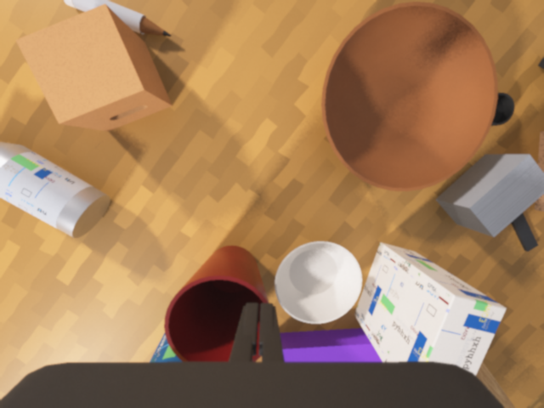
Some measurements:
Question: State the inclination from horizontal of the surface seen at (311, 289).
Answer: 0°

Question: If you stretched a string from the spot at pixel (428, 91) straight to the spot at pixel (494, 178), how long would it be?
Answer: 10.4 cm

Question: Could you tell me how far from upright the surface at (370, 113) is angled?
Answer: 90°

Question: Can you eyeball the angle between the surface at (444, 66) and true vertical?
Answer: 50°

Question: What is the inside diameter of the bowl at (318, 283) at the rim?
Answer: 8.4 cm

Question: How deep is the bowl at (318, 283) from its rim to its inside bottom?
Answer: 2.6 cm

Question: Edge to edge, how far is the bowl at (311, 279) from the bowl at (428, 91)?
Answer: 6.5 cm

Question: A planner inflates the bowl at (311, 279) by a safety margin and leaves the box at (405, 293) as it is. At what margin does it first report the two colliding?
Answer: 2.1 cm

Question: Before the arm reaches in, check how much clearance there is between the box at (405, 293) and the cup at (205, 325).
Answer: 11.0 cm

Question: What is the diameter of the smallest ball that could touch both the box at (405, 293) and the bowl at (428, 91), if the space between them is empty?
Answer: 6.2 cm

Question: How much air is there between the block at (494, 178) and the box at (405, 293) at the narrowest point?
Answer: 5.4 cm

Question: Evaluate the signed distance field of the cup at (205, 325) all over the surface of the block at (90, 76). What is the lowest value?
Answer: 14.2 cm

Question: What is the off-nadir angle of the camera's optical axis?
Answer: 11°

